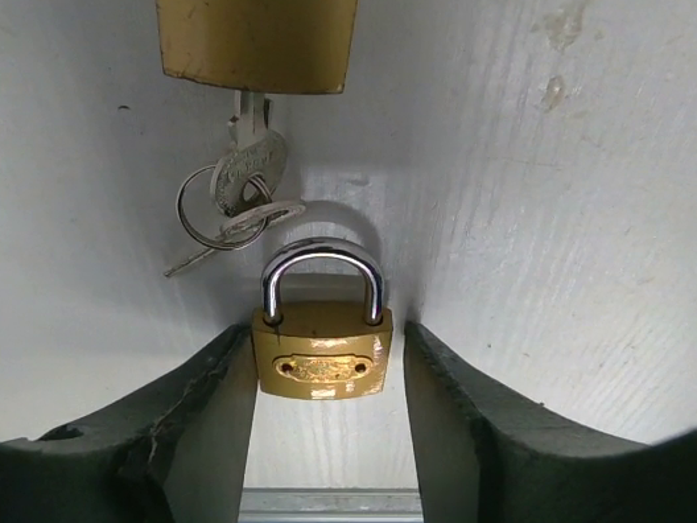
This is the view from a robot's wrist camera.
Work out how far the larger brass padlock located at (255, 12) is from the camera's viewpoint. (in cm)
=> 7.4 cm
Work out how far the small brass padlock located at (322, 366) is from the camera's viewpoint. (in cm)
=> 13.5 cm
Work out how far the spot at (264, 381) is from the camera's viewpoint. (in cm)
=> 13.9 cm
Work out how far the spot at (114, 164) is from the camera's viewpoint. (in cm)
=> 10.7 cm
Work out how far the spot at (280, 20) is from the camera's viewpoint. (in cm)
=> 7.5 cm
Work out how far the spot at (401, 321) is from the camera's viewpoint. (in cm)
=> 14.7 cm
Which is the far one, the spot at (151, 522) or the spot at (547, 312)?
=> the spot at (547, 312)
